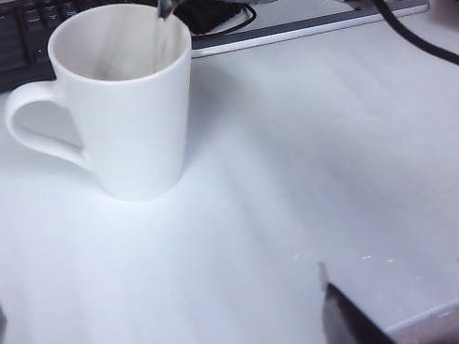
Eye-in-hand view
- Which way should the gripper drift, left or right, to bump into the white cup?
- left
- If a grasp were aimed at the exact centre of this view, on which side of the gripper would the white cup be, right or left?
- left
